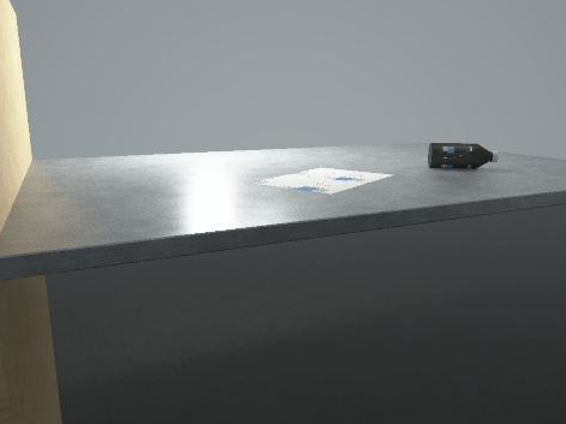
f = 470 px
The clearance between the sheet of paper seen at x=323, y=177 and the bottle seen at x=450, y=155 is 15.1 cm.
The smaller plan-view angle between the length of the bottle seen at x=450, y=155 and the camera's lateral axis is 9 deg.
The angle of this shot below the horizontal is 13 deg.
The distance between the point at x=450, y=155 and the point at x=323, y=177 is 35.9 cm.
